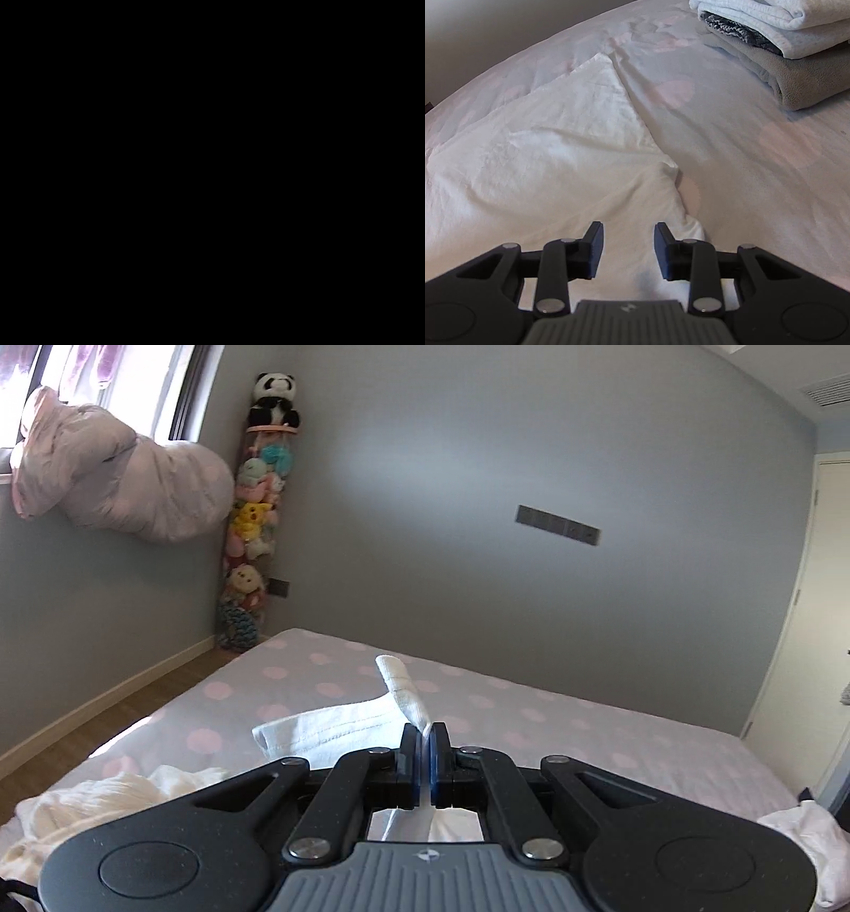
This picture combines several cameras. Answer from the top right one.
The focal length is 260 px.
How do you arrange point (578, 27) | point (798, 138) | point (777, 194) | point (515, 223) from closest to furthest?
point (777, 194), point (798, 138), point (515, 223), point (578, 27)

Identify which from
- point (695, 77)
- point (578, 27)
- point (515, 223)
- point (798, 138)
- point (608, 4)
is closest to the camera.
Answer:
point (798, 138)

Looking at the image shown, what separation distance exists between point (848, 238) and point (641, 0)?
3.510 feet

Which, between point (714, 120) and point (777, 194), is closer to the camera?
point (777, 194)

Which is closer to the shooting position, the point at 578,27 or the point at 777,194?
the point at 777,194

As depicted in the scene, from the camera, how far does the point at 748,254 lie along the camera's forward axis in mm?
83

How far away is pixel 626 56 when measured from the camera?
49.0cm

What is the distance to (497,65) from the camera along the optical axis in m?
0.93

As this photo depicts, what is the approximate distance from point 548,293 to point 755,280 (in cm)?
5.6

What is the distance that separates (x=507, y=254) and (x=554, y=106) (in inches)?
15.87

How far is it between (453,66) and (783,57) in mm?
2029

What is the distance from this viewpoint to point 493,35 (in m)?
1.45

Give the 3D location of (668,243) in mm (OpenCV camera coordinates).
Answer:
(12, 28, 104)

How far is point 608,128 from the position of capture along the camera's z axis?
0.34 m

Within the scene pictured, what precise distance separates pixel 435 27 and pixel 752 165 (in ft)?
6.82

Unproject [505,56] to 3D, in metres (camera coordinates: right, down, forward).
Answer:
(-0.909, -0.799, 1.565)

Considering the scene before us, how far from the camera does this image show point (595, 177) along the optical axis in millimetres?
289

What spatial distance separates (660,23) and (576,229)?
560mm

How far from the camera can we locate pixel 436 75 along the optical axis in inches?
58.19

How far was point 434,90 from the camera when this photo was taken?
1547 mm

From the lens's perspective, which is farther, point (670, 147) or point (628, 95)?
point (628, 95)

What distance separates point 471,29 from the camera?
1.37m

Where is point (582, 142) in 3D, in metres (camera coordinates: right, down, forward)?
(-0.070, -0.038, 0.338)
